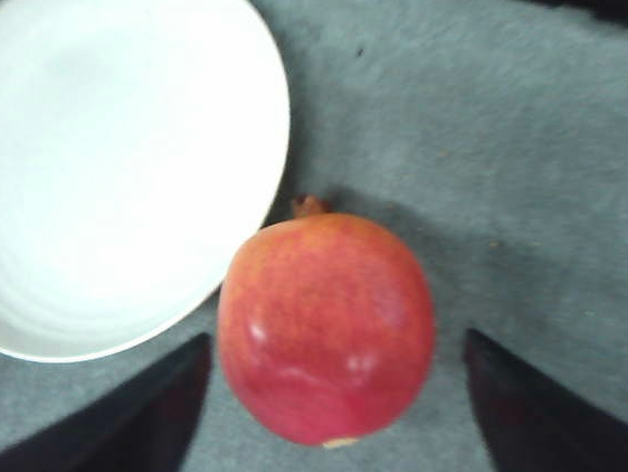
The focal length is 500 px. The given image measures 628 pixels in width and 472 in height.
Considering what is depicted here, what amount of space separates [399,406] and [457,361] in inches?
2.48

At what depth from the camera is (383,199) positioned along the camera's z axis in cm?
22.5

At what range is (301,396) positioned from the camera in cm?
14.1

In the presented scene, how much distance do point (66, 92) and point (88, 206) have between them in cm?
6.8

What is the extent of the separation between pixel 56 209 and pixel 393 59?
0.602 feet

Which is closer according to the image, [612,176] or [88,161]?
[612,176]

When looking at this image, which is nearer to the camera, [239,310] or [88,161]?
[239,310]

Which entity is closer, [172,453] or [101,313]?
[172,453]

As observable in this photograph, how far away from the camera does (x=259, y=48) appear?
23.1 cm

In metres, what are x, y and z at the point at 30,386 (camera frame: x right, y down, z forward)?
(-0.135, 0.072, 0.251)

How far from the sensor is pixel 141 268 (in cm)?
24.4

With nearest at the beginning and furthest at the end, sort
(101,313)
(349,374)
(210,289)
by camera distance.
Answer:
(349,374)
(210,289)
(101,313)

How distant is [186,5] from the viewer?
25.4 cm

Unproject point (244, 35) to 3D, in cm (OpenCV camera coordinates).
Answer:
(-3.2, -9.4, 23.7)

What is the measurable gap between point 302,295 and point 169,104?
159 millimetres

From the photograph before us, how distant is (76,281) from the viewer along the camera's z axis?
0.251 m

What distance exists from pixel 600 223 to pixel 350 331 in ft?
0.410

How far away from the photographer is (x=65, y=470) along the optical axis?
0.236 feet

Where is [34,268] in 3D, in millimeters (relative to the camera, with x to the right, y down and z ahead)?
(-136, 16, 256)

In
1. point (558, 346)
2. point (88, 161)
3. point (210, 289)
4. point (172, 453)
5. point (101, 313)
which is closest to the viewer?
point (172, 453)

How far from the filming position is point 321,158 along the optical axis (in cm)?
23.7

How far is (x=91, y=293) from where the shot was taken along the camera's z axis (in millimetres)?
247

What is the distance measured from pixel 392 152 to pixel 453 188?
0.032m
